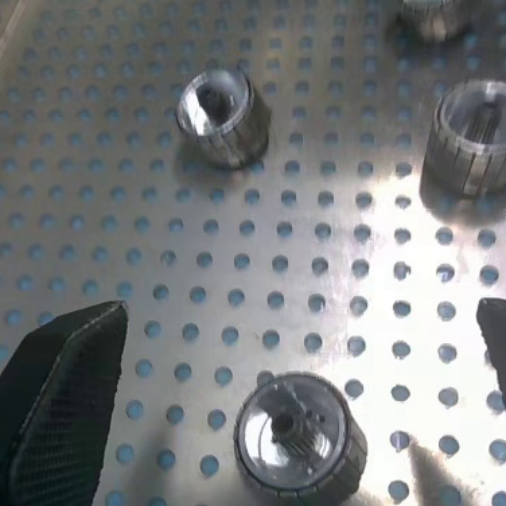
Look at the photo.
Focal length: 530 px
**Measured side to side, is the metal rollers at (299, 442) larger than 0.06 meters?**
no

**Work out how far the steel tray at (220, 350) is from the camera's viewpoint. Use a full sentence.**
The steel tray at (220, 350) has a depth from the camera of 0.183 meters.

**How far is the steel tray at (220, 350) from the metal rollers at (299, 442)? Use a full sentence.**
The steel tray at (220, 350) and the metal rollers at (299, 442) are 0.043 meters apart.

